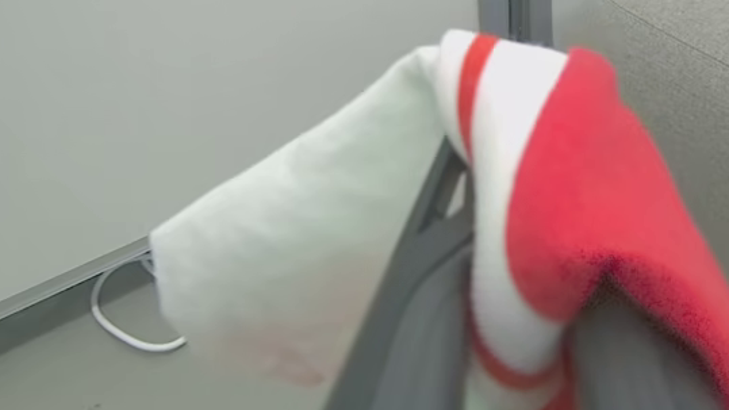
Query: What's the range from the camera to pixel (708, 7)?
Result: Seen from the camera, pixel (708, 7) lies at a depth of 46.0cm.
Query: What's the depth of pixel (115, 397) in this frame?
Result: The depth of pixel (115, 397) is 74.3cm.
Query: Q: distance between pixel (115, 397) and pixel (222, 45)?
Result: Between pixel (115, 397) and pixel (222, 45), the distance is 35.3cm.
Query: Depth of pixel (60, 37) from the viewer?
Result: The camera is separated from pixel (60, 37) by 62.4cm.
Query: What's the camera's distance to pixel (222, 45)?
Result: Along the camera's viewing axis, pixel (222, 45) is 69.3cm out.
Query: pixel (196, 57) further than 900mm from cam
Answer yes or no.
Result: No.
